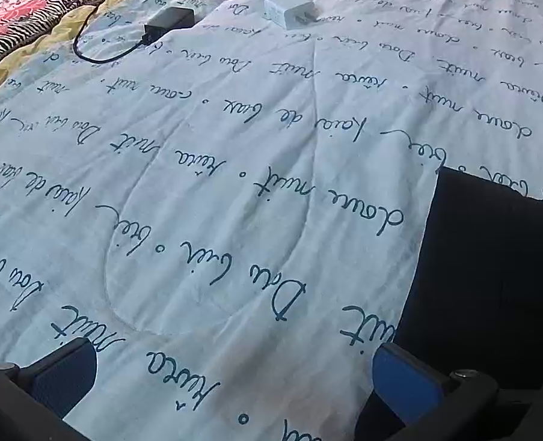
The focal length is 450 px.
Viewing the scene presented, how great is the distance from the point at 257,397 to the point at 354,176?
14.9 centimetres

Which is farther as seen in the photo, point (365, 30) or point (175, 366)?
point (365, 30)

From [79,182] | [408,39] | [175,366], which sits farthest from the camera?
[408,39]

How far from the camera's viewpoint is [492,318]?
18.6 cm

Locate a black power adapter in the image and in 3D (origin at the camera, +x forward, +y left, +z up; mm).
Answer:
(172, 17), at (531, 125, 265)

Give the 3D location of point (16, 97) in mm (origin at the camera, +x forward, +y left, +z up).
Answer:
(433, 284, 142)

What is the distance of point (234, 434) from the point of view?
0.568 feet

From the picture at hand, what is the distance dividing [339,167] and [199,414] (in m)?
0.172

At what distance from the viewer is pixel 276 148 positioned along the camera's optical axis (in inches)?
11.82

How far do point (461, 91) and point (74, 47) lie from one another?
1.609 ft

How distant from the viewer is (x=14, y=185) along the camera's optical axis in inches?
12.07

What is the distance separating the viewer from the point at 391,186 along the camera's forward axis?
26.5cm

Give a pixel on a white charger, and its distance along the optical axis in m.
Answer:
[289, 10], 0.455 m

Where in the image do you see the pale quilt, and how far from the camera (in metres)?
(186,172), 0.293 metres

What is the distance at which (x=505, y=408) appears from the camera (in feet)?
0.254

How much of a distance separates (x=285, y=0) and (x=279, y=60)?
0.445ft

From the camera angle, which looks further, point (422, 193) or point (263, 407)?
point (422, 193)

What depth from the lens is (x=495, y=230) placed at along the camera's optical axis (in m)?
0.210

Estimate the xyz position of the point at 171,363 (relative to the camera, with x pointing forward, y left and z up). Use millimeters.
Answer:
(198, 46, -67)

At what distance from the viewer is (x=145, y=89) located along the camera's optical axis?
0.381 metres
